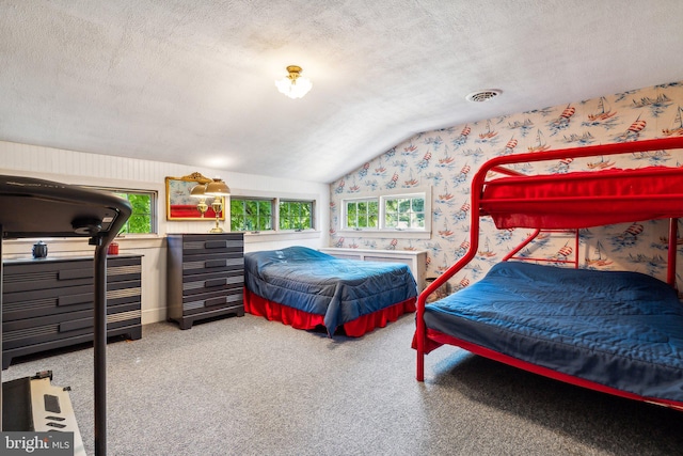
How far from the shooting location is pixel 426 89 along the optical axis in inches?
125

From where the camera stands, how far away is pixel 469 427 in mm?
1773

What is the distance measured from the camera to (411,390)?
216cm

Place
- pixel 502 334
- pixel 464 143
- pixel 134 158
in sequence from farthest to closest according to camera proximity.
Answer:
pixel 464 143, pixel 134 158, pixel 502 334

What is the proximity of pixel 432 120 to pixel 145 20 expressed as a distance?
303 cm

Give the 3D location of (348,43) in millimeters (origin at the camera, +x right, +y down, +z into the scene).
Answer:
(49, -1301, 2387)

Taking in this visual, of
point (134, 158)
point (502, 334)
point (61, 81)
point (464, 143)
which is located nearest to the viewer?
point (502, 334)

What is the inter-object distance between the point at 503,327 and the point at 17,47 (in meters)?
3.32

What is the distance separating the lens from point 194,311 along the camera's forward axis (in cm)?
348

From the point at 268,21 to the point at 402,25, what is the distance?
0.86 metres

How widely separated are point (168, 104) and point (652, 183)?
329cm

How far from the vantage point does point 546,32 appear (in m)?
2.29

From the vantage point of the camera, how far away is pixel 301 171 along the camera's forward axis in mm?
4805

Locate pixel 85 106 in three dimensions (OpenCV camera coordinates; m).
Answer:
(-1.98, -0.94, 2.62)

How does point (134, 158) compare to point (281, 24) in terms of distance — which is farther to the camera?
point (134, 158)

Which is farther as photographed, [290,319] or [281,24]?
[290,319]

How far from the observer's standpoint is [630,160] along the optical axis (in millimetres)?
3273

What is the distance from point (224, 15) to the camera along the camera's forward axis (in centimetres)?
202

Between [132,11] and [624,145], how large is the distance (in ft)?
8.91

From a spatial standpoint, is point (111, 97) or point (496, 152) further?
point (496, 152)

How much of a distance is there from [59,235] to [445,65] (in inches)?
109

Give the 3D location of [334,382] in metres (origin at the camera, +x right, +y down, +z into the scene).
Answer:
(-0.05, 1.03, 2.26)

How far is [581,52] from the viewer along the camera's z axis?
8.33 feet
